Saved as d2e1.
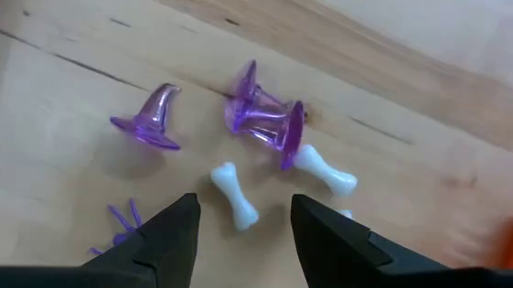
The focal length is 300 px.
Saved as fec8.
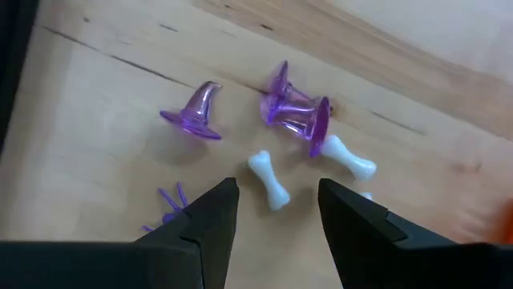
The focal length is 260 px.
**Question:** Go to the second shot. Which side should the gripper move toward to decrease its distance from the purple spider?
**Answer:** Left

